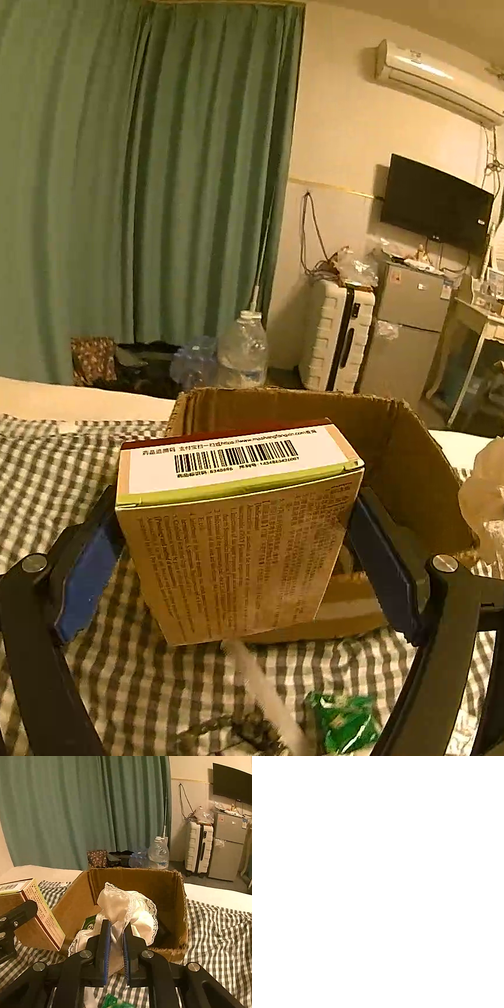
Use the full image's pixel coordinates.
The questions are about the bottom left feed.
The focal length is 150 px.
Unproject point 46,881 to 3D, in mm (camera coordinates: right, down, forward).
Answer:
(-378, -4, 651)

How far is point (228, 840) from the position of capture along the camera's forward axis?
1.343 metres

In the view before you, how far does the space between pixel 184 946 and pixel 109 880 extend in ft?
0.919

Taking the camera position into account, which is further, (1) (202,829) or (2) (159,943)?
(1) (202,829)

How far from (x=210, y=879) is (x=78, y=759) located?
2.092m

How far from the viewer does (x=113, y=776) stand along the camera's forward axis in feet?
5.650

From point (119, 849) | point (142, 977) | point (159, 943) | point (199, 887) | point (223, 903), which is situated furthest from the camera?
point (119, 849)

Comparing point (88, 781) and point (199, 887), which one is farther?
point (88, 781)

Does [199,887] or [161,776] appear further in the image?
[161,776]

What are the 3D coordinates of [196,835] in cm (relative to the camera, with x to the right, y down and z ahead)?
(75.3, -49.9, 143.9)

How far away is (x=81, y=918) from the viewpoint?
0.410 meters

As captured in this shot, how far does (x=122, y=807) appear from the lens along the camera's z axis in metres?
1.975

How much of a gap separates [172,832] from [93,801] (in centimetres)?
111.7

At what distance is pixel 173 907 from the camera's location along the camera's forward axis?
0.403 meters

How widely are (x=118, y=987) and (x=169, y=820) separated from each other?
197.9 cm

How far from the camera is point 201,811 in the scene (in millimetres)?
1427

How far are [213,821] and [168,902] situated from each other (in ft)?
4.847

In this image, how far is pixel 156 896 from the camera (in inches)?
16.51

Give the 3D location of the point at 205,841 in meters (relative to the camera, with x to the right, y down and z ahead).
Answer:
(0.870, -0.441, 1.436)

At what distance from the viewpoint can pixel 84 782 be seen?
1448 millimetres

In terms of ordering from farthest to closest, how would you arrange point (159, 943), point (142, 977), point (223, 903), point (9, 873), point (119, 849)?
point (119, 849)
point (9, 873)
point (223, 903)
point (159, 943)
point (142, 977)

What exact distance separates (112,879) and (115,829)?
1.912 meters

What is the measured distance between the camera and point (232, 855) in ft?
4.616
